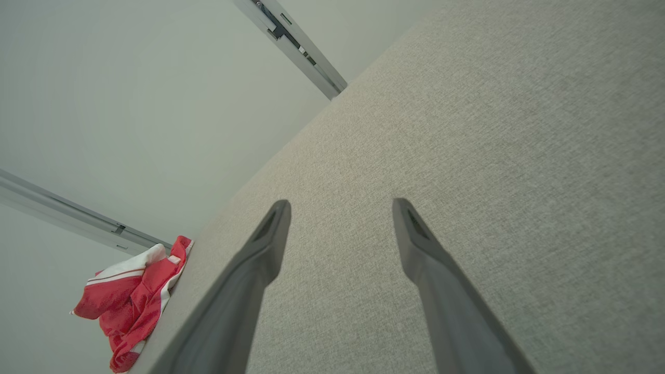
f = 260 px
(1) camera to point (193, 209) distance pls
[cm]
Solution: 106.0 centimeters
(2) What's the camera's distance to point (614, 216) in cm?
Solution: 12.3 centimeters
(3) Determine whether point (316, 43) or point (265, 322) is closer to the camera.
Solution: Point (265, 322)
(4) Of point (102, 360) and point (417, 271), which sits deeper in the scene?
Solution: Point (102, 360)
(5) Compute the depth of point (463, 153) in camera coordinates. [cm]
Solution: 19.6 centimeters
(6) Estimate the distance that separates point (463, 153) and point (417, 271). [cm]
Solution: 14.6 centimeters
